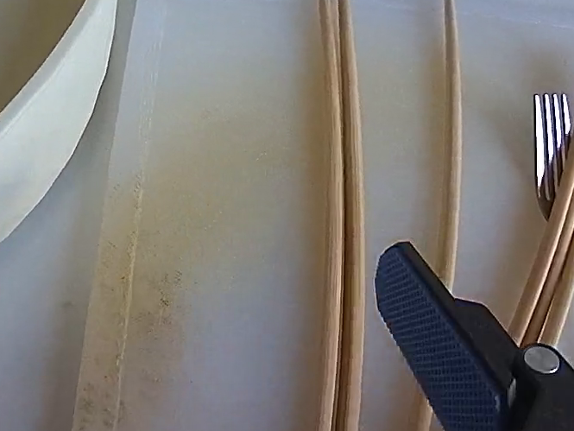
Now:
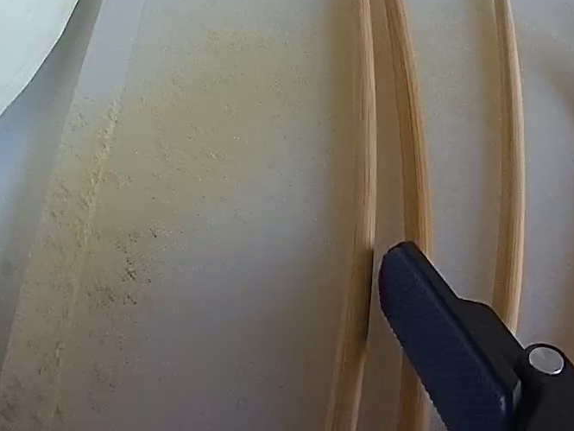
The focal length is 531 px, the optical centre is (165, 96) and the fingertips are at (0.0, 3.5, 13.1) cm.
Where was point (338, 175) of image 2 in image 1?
[317, 225]
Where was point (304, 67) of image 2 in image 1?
[285, 136]
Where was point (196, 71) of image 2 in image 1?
[201, 142]
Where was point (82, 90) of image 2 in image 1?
[115, 160]
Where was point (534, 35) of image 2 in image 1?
[480, 85]
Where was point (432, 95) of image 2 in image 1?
[387, 152]
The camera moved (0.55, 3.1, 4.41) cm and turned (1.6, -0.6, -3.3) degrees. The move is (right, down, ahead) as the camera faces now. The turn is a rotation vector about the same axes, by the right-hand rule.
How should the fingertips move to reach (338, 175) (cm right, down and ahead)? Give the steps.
Same point in image 1: (317, 225)
Lens distortion: small
Corrected for the turn = (317, 225) rotated by (-1.6, 0.6, 3.3) degrees = (316, 250)
Disparity in y = 250 - 175 = 75 px
Pixels from centre = 250 - 96 = 154 px
Depth = (focal length * move down - pixels from centre * move ahead) / disparity = (531 * 3.1 - 154 * 4.41) / 75 = (1646.1 - 679.14) / 75 = 966.96 / 75 = 12.9 cm
Right of the camera: about 4.4 cm
Down from the camera: about 2.0 cm
Offset = (right, down, depth) - fingertips = (4.4, 2.0, 12.9) - (0.0, 3.5, 13.1) = (4.4, -1.5, -0.2) cm
Is that point where the fingertips would close? maybe
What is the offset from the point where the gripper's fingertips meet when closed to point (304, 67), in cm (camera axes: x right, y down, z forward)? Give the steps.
Same point in image 1: (285, 136)
Lens distortion: small
Corrected for the turn = (285, 136) rotated by (-1.6, 0.6, 3.3) degrees = (288, 158)
Disparity in y = 158 - 67 = 91 px
Pixels from centre = 158 - 96 = 62 px
Depth = (focal length * move down - pixels from centre * move ahead) / disparity = (531 * 3.1 - 62 * 4.41) / 91 = (1646.1 - 273.42) / 91 = 1372.68 / 91 = 15.1 cm
Right of the camera = (x - centre x) * depth / focal length = (304 - 165) * 15.1 / 531 = 4.0 cm
Down from the camera = (y - centre y) * depth / focal length = (67 - 96) * 15.1 / 531 = -0.8 cm
Offset = (right, down, depth) - fingertips = (4.0, -0.8, 15.1) - (0.0, 3.5, 13.1) = (4.0, -4.3, 2.0) cm
Is that point where the fingertips would close? no
